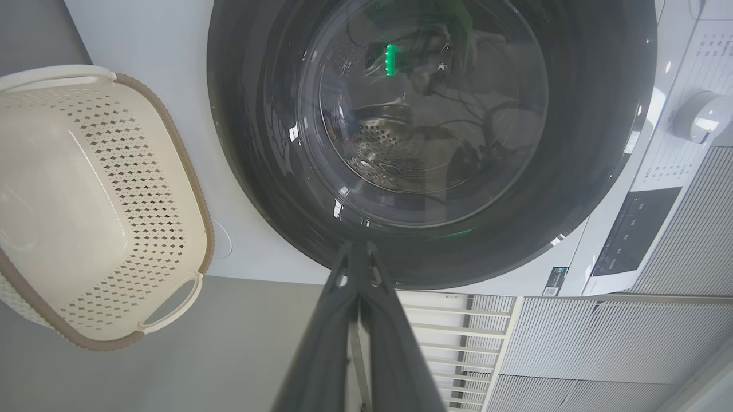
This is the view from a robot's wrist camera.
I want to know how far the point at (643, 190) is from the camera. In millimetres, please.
Roughly 342 millimetres from the viewpoint.

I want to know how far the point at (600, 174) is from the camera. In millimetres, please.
Roughly 294 millimetres from the viewpoint.

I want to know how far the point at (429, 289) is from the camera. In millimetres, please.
Roughly 412 millimetres from the viewpoint.

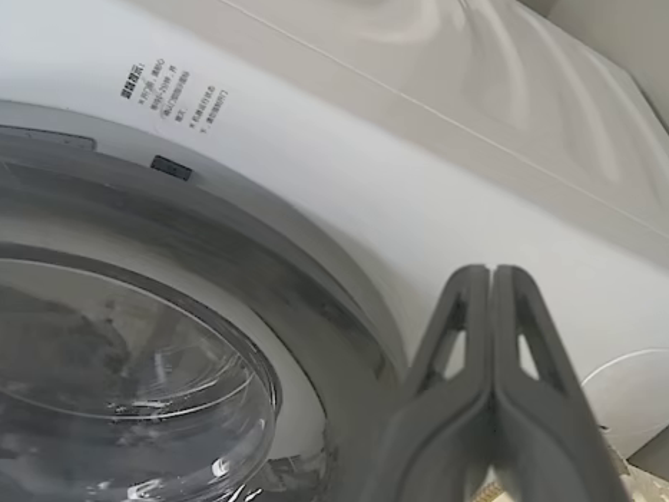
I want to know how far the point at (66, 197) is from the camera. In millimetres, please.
Roughly 350 millimetres from the viewpoint.

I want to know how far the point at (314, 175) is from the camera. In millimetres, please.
Roughly 390 millimetres from the viewpoint.

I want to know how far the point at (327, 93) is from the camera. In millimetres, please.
Roughly 364 millimetres from the viewpoint.

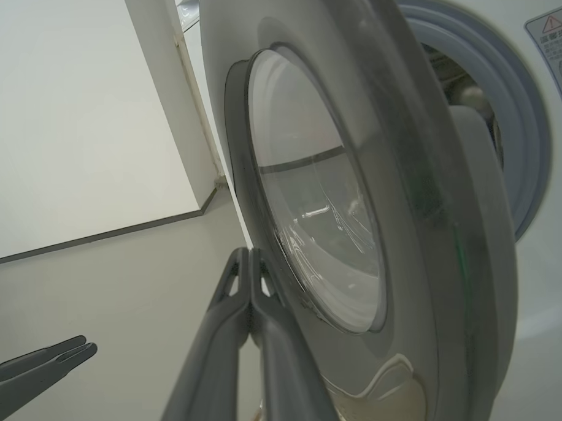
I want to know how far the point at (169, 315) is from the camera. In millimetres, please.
Roughly 905 millimetres from the viewpoint.

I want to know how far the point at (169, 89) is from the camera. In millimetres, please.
Roughly 1509 millimetres from the viewpoint.

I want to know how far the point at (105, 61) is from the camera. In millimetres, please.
Roughly 1350 millimetres from the viewpoint.

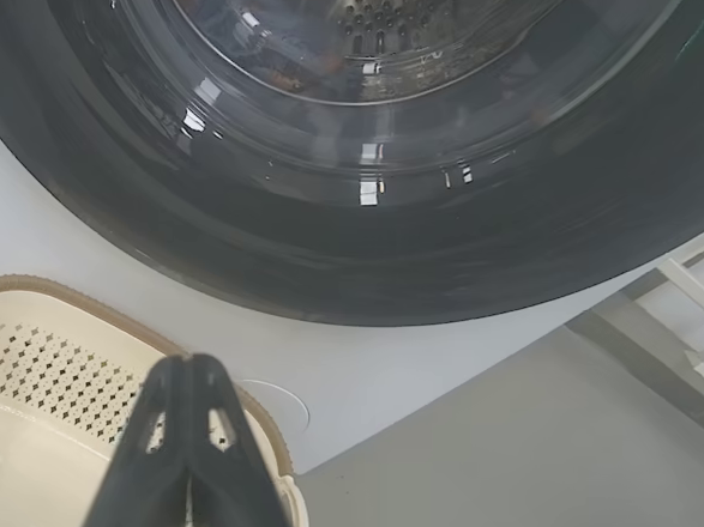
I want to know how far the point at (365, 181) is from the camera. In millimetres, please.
Roughly 368 millimetres from the viewpoint.

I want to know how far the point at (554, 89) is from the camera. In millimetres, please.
Roughly 346 millimetres from the viewpoint.

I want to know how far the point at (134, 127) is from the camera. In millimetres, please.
Roughly 320 millimetres from the viewpoint.

